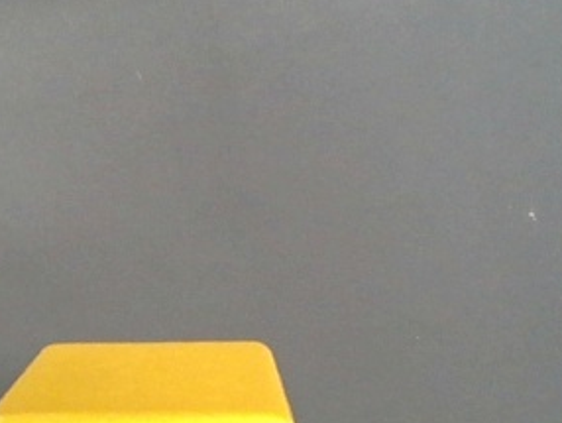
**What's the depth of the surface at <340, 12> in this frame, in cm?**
56.5

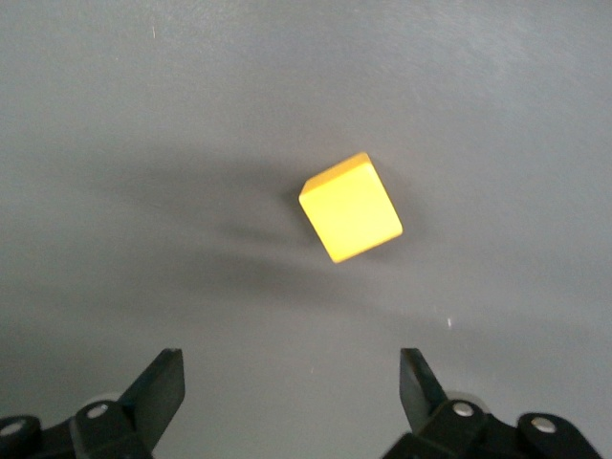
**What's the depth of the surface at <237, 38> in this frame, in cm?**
24.8

